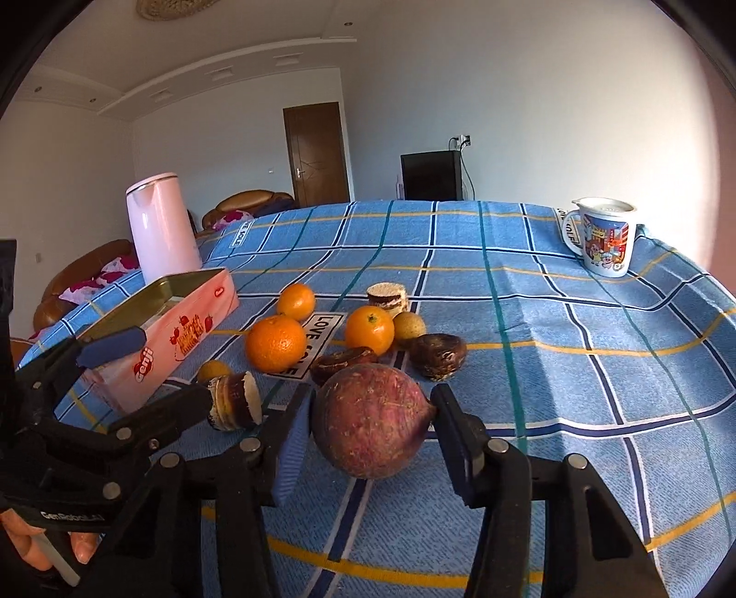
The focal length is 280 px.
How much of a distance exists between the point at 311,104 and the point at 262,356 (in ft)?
15.357

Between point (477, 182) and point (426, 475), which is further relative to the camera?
point (477, 182)

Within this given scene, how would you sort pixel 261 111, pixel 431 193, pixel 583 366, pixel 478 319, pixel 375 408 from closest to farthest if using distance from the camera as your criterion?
pixel 375 408, pixel 583 366, pixel 478 319, pixel 431 193, pixel 261 111

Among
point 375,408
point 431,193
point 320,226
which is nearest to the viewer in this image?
point 375,408

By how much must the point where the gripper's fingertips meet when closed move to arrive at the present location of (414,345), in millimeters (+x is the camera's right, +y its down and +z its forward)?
(27, -18, 55)

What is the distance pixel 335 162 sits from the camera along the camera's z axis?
13.033ft

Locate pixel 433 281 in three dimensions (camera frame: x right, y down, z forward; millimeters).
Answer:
(69, -40, 309)

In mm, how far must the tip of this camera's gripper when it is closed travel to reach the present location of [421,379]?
59

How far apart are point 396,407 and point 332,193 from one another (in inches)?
181.15

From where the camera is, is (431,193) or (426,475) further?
(431,193)

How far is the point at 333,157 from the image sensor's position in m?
3.926

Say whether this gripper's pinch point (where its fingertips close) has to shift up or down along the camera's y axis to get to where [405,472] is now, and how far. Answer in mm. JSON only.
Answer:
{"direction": "down", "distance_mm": 39}

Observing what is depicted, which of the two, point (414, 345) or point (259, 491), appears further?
point (414, 345)

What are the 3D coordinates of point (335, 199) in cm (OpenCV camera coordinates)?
(-57.5, -188.1, 425.0)

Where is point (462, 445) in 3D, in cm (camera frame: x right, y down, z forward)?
(2.6, 3.7, 7.2)

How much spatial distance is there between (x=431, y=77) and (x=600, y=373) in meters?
2.239

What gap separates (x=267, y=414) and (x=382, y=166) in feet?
10.656

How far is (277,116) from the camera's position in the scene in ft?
10.845

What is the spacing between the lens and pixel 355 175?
12.957ft

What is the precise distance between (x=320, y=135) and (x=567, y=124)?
12.806ft

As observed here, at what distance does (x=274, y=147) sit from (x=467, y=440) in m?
4.567

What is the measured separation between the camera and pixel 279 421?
0.275 feet

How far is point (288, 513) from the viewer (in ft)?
0.346

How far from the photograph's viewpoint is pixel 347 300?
28.9cm

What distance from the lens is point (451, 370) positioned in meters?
0.168

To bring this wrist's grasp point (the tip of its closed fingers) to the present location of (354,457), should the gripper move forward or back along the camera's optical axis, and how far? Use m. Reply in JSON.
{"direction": "back", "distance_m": 0.041}

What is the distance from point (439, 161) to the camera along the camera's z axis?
1.528m
